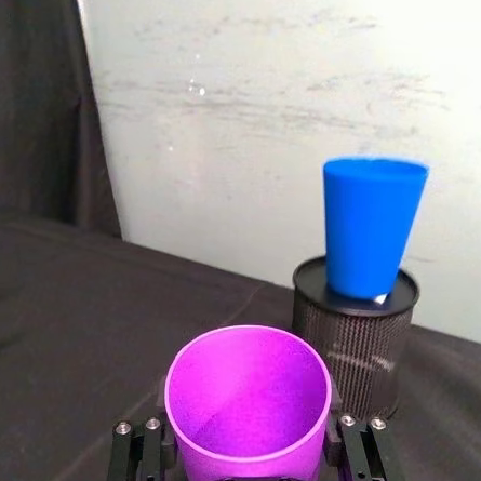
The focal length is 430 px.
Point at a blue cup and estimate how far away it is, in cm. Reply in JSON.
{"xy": [371, 194], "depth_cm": 24.3}
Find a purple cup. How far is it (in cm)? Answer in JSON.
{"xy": [249, 388], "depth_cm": 16.7}
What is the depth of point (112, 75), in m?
0.891
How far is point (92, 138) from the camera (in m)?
0.916
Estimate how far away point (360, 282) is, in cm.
27.4
